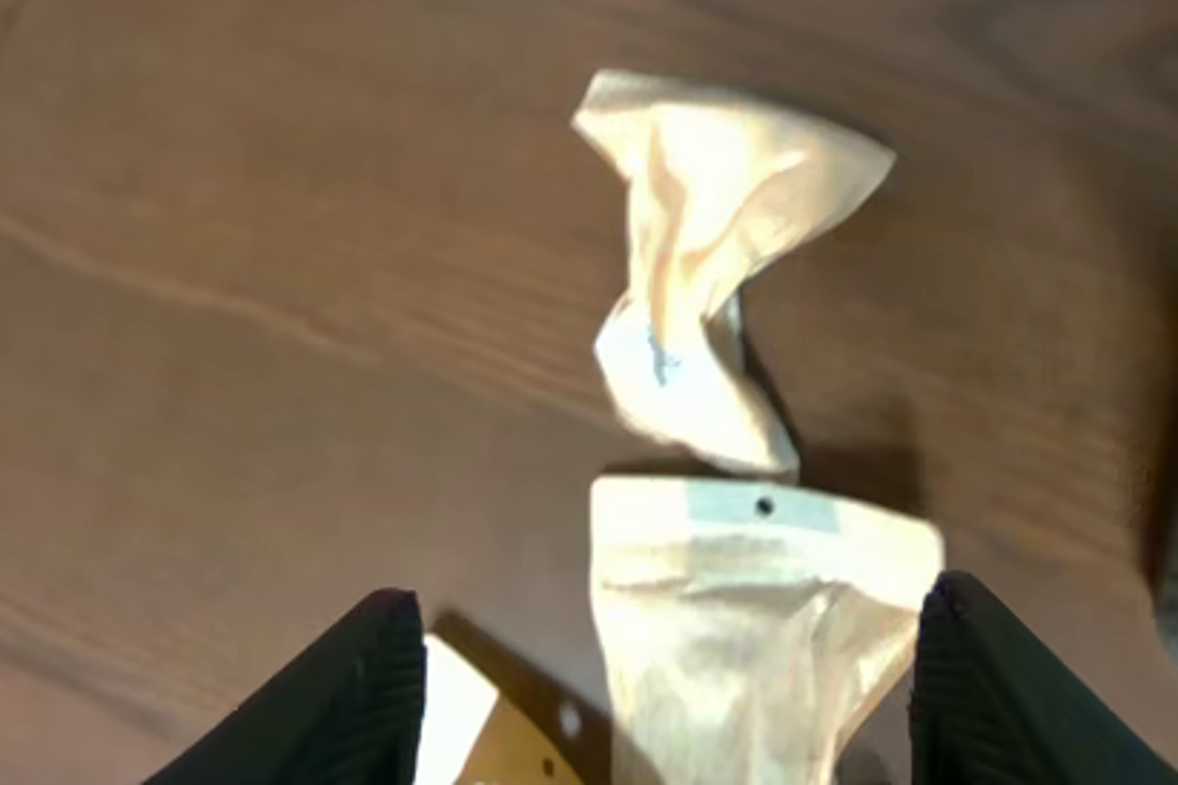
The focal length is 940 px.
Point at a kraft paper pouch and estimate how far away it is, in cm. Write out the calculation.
Pixel: (749, 176)
Edges: (641, 431), (746, 94)
Apparent size = sqrt((746 - 641)^2 + (431 - 94)^2) = 353 px
Real size ≈ 16.2 cm
Depth = focal length * real size / apparent size = 940 * 16.2 / 353 = 43.1 cm
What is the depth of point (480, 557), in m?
0.43
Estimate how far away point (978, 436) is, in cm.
41.9
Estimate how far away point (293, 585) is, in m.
0.44
